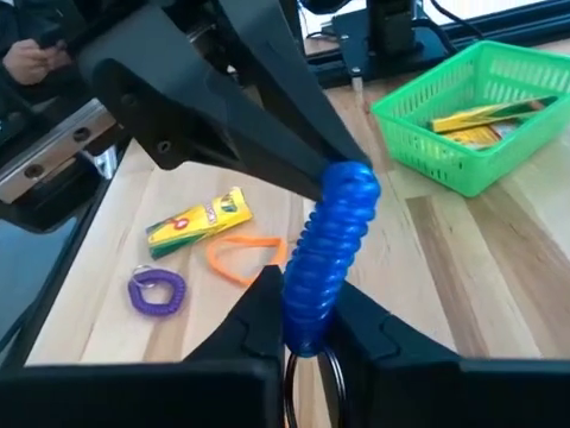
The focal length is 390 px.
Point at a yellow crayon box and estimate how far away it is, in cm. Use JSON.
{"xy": [220, 214], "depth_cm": 34.6}
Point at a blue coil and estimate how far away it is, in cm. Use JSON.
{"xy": [321, 262], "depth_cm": 7.6}
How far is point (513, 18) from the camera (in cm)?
48.1
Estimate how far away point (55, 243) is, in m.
1.76
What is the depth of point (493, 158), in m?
0.28
